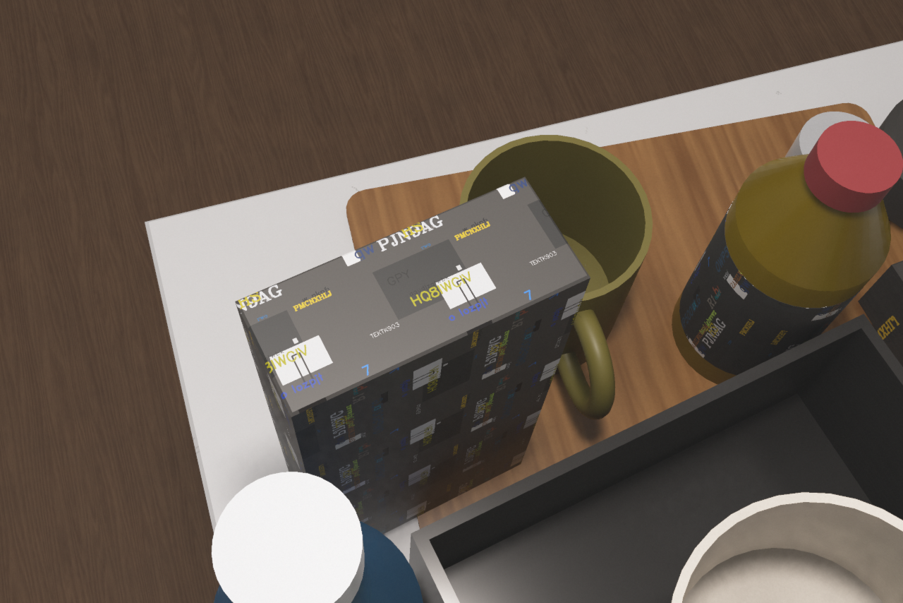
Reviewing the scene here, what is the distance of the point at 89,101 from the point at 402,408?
1.35 meters

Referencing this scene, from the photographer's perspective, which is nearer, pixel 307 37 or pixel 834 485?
pixel 834 485

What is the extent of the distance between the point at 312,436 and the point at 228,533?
0.08m

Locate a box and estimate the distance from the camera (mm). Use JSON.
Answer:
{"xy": [419, 354], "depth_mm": 278}

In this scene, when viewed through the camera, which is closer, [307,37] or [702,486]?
[702,486]

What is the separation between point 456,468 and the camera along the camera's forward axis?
1.320 ft

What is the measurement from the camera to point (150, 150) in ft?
4.87

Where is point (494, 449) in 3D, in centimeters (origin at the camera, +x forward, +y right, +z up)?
(40.6, 1.7, -5.8)

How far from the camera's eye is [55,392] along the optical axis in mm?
1317

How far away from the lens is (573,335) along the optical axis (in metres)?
0.43

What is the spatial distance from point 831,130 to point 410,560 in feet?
0.73

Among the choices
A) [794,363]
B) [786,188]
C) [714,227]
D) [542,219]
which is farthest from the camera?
[714,227]

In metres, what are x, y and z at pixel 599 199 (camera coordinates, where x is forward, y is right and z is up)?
(0.460, 0.066, 0.046)

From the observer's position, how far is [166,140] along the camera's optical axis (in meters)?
1.49

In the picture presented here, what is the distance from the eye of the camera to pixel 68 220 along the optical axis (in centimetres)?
142.7

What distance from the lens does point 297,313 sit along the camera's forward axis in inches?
11.09

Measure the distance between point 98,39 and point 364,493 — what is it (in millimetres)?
1384

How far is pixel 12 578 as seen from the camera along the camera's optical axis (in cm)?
121.3
